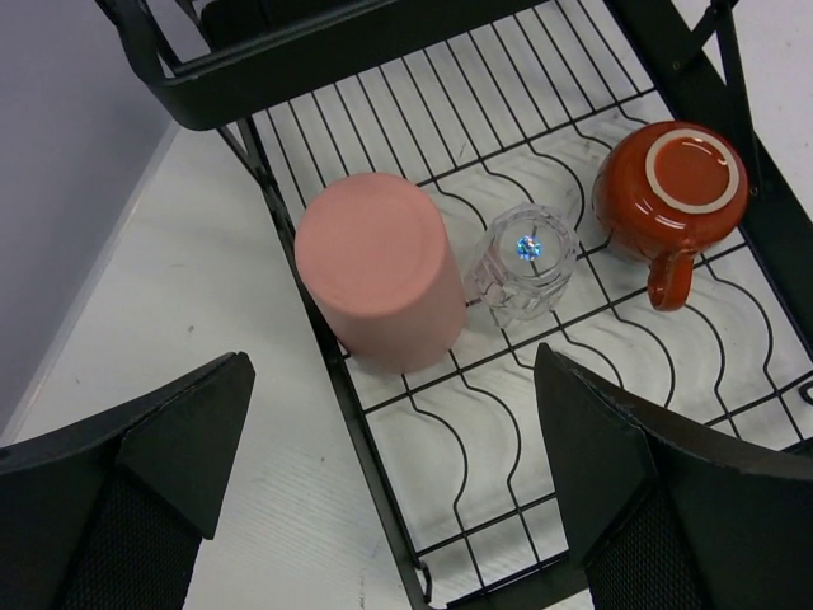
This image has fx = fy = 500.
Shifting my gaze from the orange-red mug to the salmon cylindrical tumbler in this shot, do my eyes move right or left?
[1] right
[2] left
[2] left
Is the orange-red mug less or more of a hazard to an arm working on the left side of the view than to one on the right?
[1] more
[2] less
[2] less
